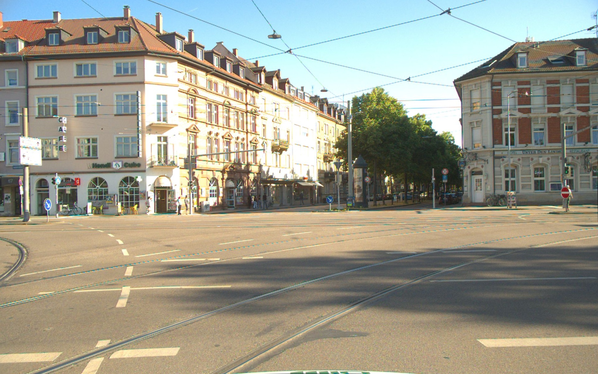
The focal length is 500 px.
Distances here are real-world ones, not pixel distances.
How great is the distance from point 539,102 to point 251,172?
33.4 m

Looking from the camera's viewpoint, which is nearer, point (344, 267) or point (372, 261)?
point (344, 267)

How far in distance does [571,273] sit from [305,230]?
1079 centimetres

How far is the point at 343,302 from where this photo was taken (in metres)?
6.77

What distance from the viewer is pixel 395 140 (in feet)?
187

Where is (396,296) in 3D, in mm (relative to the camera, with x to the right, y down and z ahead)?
(1305, 1509, 7091)

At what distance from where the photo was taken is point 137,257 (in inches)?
474

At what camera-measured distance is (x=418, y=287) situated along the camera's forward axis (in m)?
7.73

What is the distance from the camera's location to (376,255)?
11.3 m

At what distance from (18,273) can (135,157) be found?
38.4 meters

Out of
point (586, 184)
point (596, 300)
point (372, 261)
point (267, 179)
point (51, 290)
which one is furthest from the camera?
point (267, 179)

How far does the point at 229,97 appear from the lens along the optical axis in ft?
191

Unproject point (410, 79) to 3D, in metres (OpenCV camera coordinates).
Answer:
(3.96, -3.66, 18.58)

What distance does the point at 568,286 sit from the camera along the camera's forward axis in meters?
7.64

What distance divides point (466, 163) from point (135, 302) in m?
43.6

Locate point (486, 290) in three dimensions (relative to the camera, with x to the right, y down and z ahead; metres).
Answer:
(2.73, 1.50, 7.50)

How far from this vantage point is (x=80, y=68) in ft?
158

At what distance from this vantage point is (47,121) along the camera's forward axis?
47.7 meters

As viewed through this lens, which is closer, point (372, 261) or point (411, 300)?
point (411, 300)

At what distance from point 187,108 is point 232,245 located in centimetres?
3825

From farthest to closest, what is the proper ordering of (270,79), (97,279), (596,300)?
(270,79)
(97,279)
(596,300)

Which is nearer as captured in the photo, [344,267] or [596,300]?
[596,300]

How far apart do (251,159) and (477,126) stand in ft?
92.8
